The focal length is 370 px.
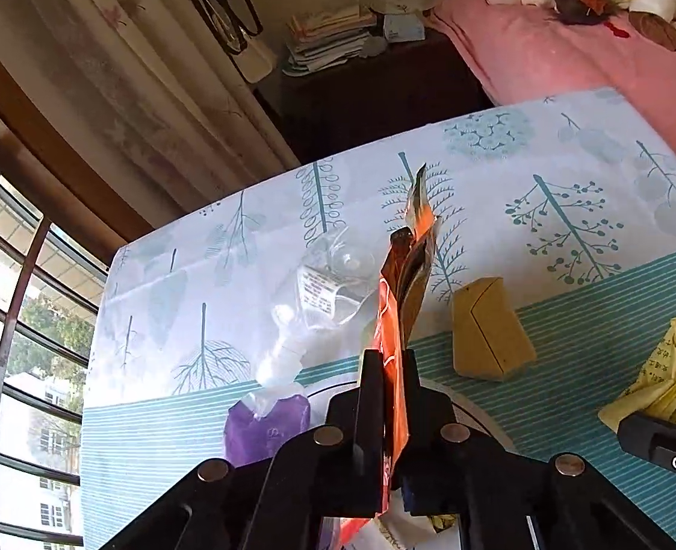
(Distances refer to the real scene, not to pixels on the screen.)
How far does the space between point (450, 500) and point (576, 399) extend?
158 millimetres

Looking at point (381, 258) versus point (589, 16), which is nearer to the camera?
point (381, 258)

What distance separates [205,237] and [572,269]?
0.355 metres

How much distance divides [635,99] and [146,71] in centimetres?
93.6

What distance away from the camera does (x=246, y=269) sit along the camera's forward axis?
0.338m

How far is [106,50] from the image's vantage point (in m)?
0.536

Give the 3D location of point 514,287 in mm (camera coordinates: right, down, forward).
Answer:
(118, 8, 229)

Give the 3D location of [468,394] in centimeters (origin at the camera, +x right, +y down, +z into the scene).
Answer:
(7.8, 7.4, 20.7)

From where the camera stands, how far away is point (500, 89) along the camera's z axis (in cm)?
69.4

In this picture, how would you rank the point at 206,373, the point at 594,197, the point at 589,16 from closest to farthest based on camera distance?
the point at 594,197, the point at 206,373, the point at 589,16

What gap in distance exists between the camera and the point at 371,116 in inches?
37.79

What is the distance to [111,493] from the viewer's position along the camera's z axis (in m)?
0.274

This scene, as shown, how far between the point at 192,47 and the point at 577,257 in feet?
2.829

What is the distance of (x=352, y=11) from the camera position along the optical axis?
2.773ft

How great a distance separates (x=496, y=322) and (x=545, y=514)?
5.87 inches

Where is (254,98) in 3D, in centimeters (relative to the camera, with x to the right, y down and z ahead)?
(-23.5, -46.7, 89.4)

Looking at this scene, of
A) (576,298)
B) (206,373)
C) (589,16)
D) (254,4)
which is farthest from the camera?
(254,4)

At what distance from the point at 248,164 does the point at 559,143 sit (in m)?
0.816

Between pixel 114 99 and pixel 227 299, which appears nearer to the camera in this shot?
pixel 227 299

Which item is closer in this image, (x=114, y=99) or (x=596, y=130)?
(x=596, y=130)

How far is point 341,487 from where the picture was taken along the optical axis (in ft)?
0.247

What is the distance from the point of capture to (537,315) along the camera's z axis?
212mm

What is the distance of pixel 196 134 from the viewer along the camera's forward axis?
77.6cm
